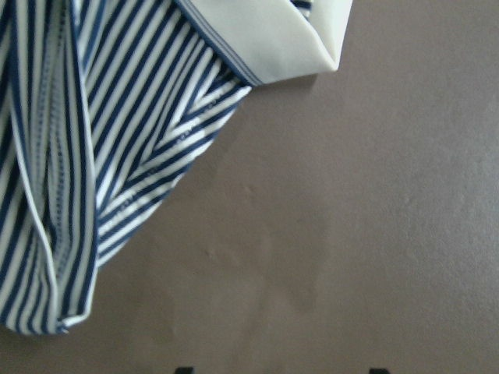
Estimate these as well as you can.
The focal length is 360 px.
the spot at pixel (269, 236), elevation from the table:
0.0 cm.
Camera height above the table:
17.3 cm.
